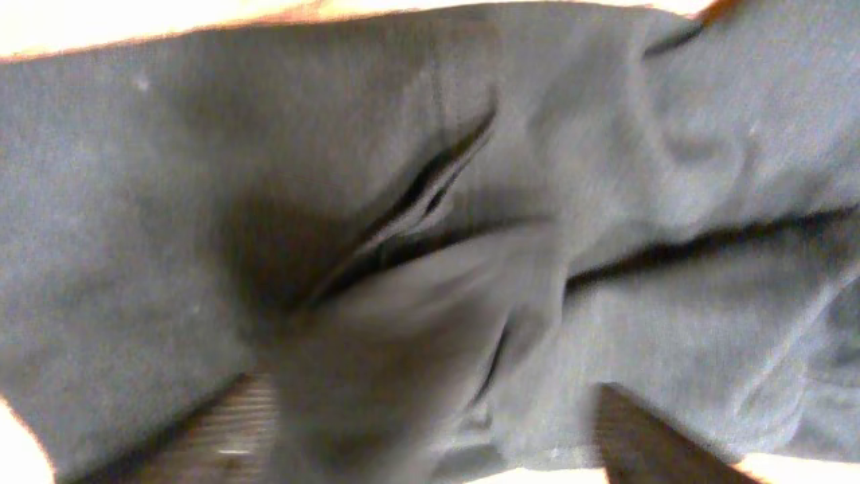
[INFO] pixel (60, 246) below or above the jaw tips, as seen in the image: above
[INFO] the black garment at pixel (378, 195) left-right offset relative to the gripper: left by 0.018 m
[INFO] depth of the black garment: 0.152 m
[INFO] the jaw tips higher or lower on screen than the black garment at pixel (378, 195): lower
